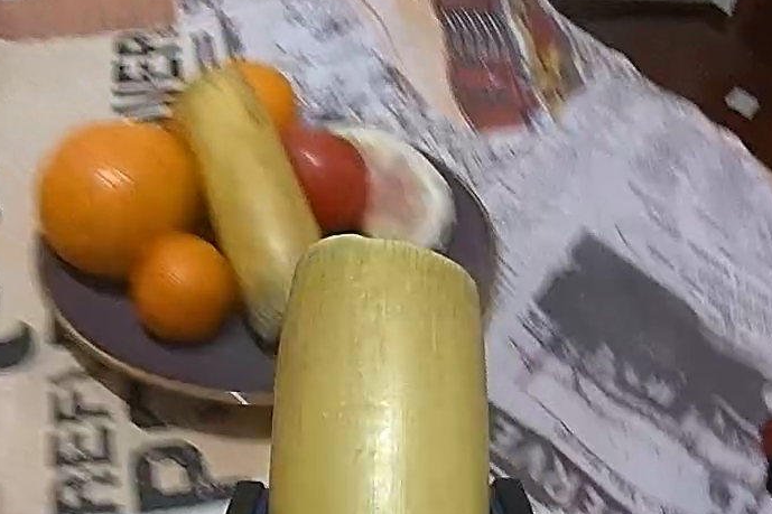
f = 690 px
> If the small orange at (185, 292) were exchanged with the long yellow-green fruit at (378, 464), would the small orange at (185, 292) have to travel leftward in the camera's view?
No.
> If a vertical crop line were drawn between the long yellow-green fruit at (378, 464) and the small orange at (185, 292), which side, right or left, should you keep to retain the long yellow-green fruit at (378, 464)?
Right.
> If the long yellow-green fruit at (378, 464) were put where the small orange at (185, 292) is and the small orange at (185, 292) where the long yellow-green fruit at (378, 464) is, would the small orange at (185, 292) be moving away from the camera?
No.
